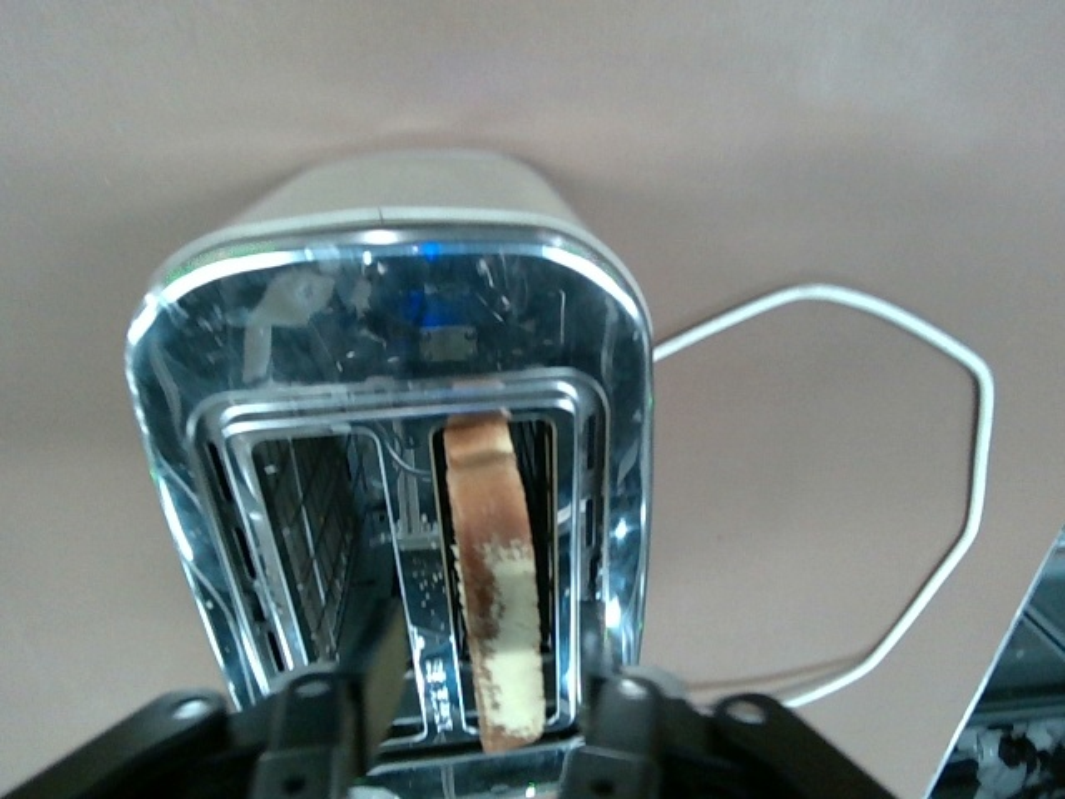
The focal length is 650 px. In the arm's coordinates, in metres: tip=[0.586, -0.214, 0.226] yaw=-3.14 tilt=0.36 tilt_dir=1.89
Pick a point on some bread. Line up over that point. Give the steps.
Bread: pixel (490, 516)
Going straight down, the gripper lands at: (490, 593)
Error right in the image ≈ 0.001 m
Error up in the image ≈ 0.021 m
Image right, in the arm's axes = (cos(yaw), sin(yaw)) = (cos(-3.14), sin(-3.14)) = (-1.000, -0.002)
Image up, in the arm's axes = (-sin(yaw), cos(yaw)) = (0.002, -1.000)
Move = error right × image right + error up × image up = 0.001 × (-1.000, -0.002) + 0.021 × (0.002, -1.000) = (-0.001, -0.021) m
Goal = tip + move = (0.586, -0.214) + (-0.001, -0.021) = (0.585, -0.235) m
Length of the move = √((-0.001)² + (-0.021)²) = 0.021 m
Already lined up (within 0.02 m)? 0.021 ≥ 0.02, so no
